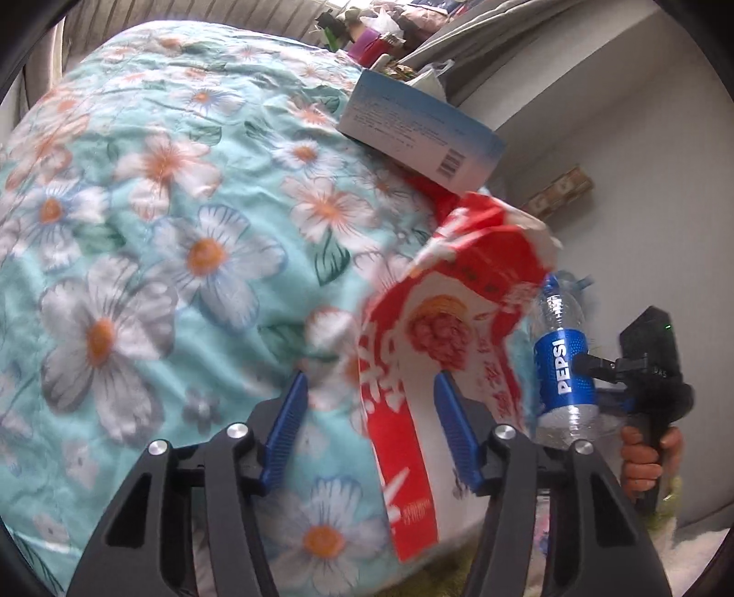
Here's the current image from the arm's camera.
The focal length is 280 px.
the Pepsi bottle vs point (374, 453), which is further away
Return JSON.
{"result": "Pepsi bottle"}
Give a pixel on a pale blue carton, and its distance along the optical axis in centimeters. Return JSON.
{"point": [422, 133], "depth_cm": 21.9}
Is a floral bedspread in the frame? Return JSON.
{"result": true}
